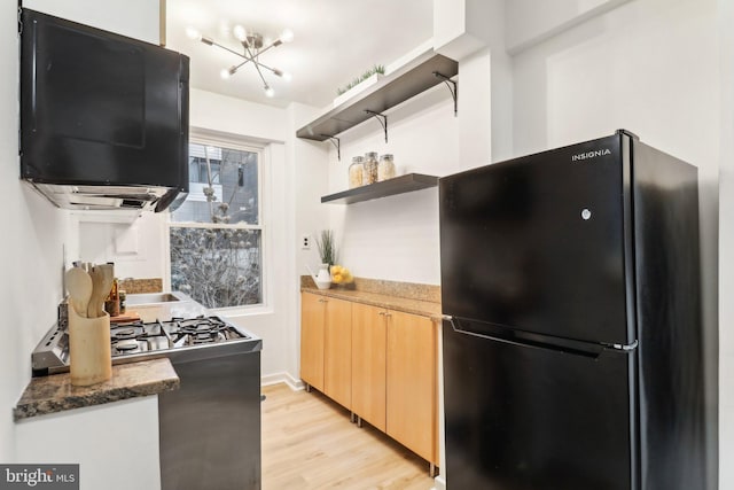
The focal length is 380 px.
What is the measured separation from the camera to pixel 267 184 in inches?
149

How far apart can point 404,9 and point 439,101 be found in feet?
2.03

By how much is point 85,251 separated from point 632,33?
360cm

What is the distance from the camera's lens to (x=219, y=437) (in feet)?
5.02

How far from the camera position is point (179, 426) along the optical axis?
145 centimetres

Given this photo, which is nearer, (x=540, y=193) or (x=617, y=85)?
(x=540, y=193)

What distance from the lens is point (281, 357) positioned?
377 centimetres

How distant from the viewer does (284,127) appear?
3.76 metres

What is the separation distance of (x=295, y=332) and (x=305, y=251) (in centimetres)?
77

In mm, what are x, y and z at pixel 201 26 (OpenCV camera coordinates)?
(-1017, -1338, 2338)

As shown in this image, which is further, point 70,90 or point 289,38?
point 289,38

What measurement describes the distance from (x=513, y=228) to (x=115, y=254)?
3015mm

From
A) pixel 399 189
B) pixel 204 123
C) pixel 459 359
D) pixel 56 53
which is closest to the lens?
pixel 56 53

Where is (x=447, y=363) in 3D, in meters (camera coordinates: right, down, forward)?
(0.34, 0.49, 1.58)

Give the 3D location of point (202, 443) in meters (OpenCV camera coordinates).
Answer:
(-0.64, 0.78, 1.49)

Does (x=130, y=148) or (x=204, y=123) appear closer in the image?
(x=130, y=148)

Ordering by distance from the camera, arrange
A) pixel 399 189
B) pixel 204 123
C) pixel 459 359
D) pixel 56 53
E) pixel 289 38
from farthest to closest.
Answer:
1. pixel 204 123
2. pixel 399 189
3. pixel 289 38
4. pixel 459 359
5. pixel 56 53

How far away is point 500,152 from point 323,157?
223 centimetres

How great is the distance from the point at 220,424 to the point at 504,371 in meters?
1.12

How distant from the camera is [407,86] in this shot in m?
2.58

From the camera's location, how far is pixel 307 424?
9.27ft

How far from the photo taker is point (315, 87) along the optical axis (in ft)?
10.8

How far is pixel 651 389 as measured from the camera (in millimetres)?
1093
